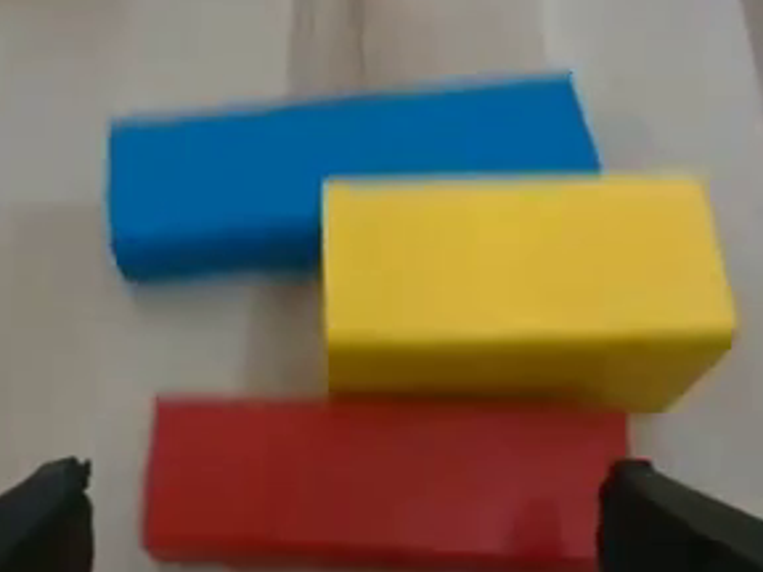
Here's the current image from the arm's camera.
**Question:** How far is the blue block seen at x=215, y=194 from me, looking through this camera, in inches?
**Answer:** Roughly 6.2in.

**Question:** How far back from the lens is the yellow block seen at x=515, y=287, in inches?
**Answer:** Roughly 5.1in.

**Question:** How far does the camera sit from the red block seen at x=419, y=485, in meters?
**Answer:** Roughly 0.134m.

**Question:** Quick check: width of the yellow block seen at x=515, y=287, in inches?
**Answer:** Roughly 1.4in.

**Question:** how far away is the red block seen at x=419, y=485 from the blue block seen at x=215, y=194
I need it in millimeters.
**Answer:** Roughly 64mm.

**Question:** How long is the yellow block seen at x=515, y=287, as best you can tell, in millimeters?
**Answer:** Roughly 60mm.

